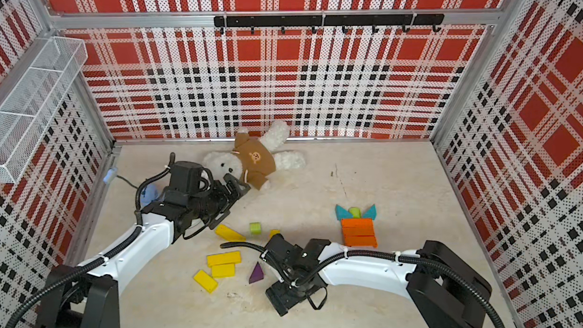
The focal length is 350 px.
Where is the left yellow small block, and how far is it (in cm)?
(206, 281), 90.6 cm
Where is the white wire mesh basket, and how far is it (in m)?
(2, 154), 0.693 m
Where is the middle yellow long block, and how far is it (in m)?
(228, 258), 0.950 m
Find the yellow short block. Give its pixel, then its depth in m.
(219, 271), 0.915 m
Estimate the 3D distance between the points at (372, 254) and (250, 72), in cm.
71.4
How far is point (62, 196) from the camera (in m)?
0.996
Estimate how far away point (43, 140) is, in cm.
91.6
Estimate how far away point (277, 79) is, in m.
1.102
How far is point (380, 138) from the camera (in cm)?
126.8
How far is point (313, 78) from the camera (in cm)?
109.8
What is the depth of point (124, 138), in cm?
128.1
